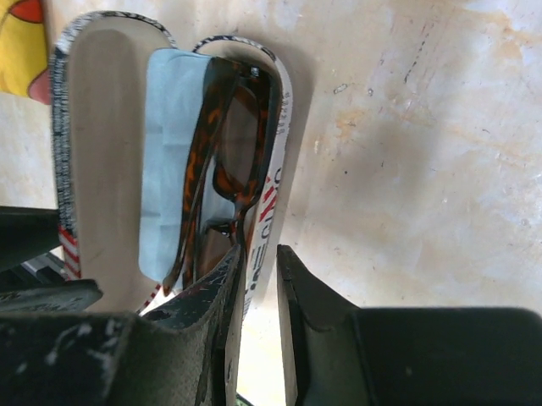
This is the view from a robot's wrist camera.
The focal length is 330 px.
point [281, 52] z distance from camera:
15.0 centimeters
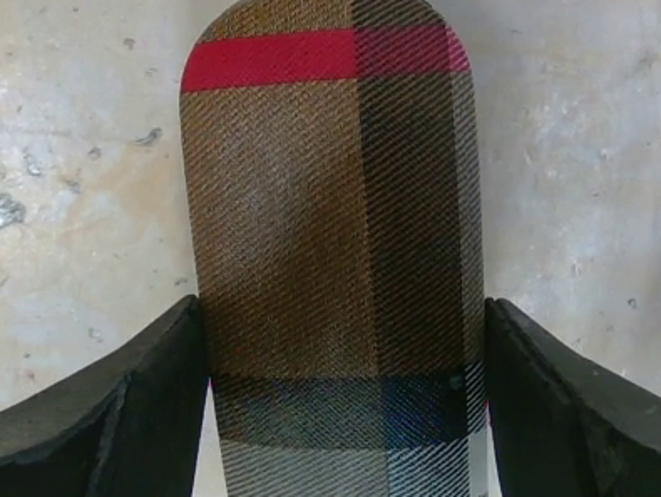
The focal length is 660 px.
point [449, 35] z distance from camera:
12.7 centimeters
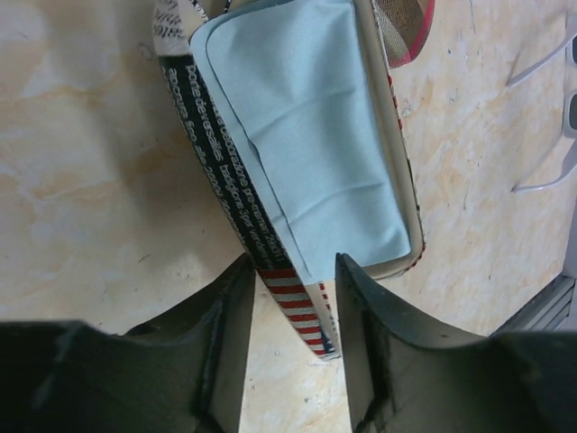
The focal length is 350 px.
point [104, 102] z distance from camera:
12.6 centimeters
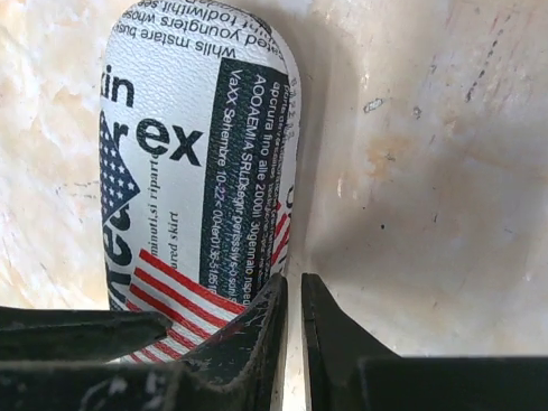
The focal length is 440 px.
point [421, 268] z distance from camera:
13.0 centimeters
